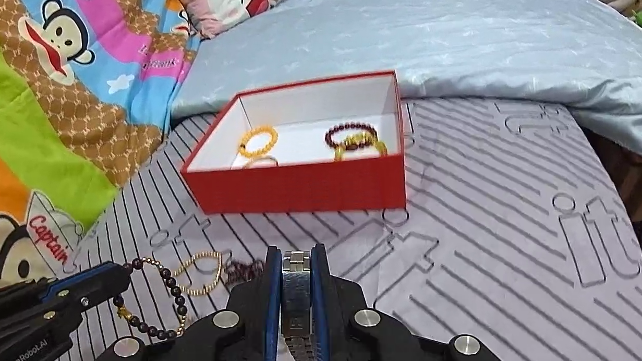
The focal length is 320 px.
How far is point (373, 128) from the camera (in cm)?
40.3
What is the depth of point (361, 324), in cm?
7.1
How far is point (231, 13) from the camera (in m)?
0.970
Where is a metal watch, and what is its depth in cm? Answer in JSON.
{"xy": [296, 293], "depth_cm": 10.7}
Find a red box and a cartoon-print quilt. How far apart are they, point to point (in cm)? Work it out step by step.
Red box: at (305, 182), depth ≈ 29.9 cm
Cartoon-print quilt: at (35, 44), depth ≈ 41.3 cm
Offset across the image ≈ 55.2 cm
Depth offset = 41.3 - 29.9 = 11.4 cm
Total distance = √(offset across the image² + depth offset²) = √(55.2² + 11.4²) = 56.4 cm
